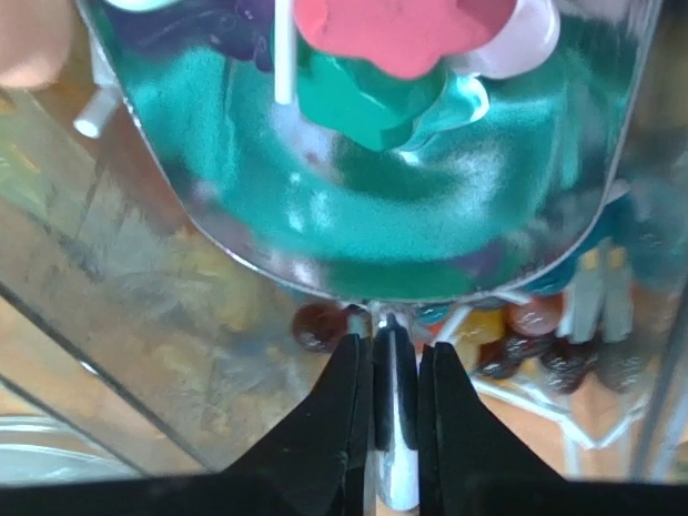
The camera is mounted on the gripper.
- point (214, 86) depth value: 105 millimetres.
- point (395, 98) depth: 96 millimetres.
- point (89, 413) or point (451, 280) in front: Point (451, 280).
- nearer item, point (297, 249) vs point (124, 456): Point (297, 249).
